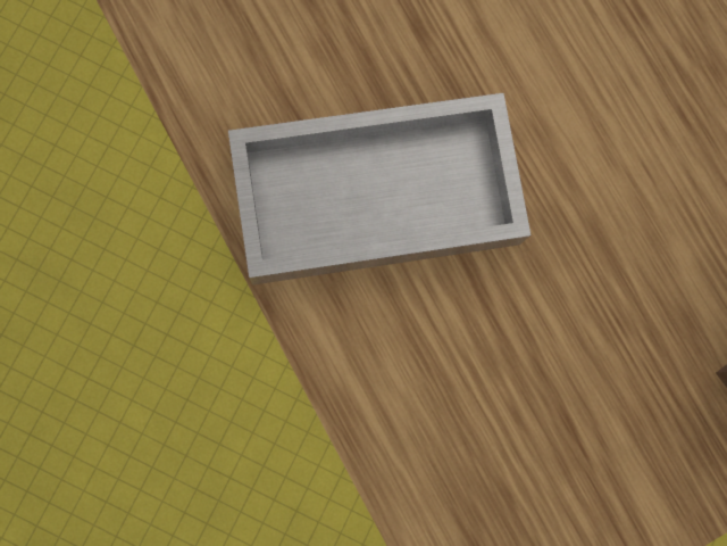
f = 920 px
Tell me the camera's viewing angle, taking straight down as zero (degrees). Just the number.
10
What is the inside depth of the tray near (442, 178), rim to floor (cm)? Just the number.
1.3
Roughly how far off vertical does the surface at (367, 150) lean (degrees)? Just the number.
90
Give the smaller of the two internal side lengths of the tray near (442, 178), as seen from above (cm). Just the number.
4.5
